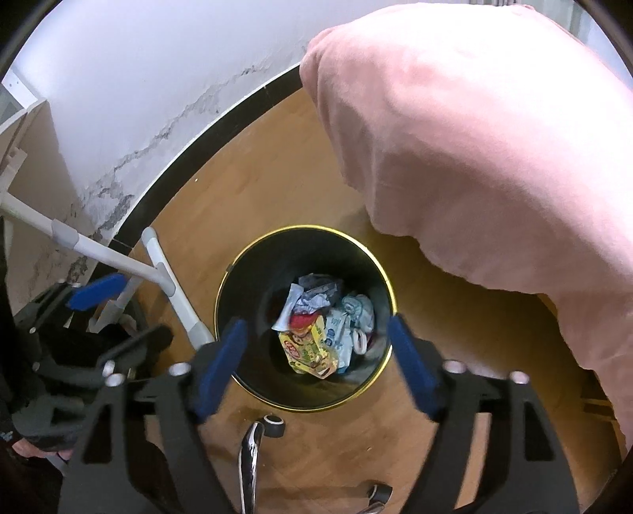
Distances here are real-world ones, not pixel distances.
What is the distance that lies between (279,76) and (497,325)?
1049 mm

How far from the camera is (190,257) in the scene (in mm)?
649

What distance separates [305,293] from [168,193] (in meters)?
0.650

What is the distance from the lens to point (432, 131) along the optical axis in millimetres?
173

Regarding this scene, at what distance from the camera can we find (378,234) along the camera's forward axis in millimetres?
557

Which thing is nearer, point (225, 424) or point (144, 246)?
point (225, 424)

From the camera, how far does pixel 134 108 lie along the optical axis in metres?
0.448

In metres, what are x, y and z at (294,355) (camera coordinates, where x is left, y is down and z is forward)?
(0.043, 0.174, 0.415)

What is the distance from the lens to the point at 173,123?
1.922ft

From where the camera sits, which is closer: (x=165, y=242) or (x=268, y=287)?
(x=268, y=287)

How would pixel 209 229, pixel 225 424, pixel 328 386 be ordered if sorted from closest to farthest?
pixel 328 386 → pixel 225 424 → pixel 209 229

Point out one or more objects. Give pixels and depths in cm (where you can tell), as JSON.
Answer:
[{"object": "small white ring", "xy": [359, 341]}, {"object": "white wrapper", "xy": [287, 310], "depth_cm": 46.7}, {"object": "yellow snack packet", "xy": [309, 350], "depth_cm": 44.8}, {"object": "pink cloth", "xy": [495, 138], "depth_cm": 13.7}]

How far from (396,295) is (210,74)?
839 mm

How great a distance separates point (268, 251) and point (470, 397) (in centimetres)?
32.7

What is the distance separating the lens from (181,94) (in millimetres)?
532

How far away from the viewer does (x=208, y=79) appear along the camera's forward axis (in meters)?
0.556

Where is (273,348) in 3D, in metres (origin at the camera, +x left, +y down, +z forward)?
(0.086, 0.170, 0.435)

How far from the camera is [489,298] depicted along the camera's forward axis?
45.3cm
